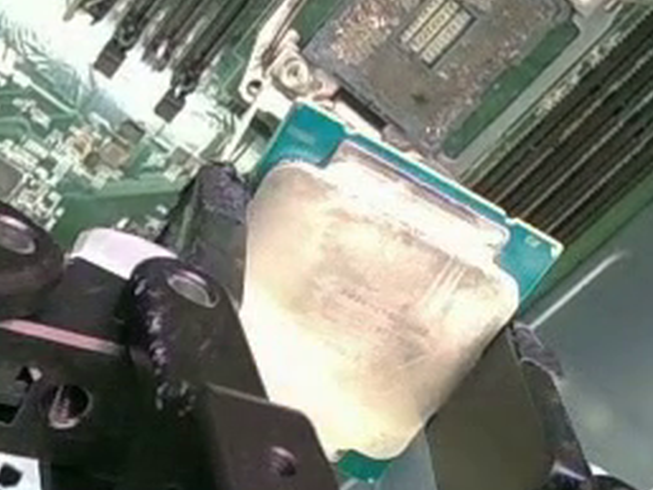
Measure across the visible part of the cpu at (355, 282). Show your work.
True span: about 4.2 cm
Edge pixels: (253, 200), (465, 370)
Span in pixels = sqrt((465 - 253)^2 + (370 - 200)^2) = 272 px
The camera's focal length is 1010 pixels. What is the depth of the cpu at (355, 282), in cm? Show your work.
Distance = focal length * true span / span in pixels = 1010 * 4.2 / 272 = 15.6 cm
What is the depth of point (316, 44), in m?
0.29
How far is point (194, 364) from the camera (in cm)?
9.9
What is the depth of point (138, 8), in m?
0.28
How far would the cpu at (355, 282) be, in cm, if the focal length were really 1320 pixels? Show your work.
Distance = focal length * true span / span in pixels = 1320 * 4.2 / 272 = 20.4 cm
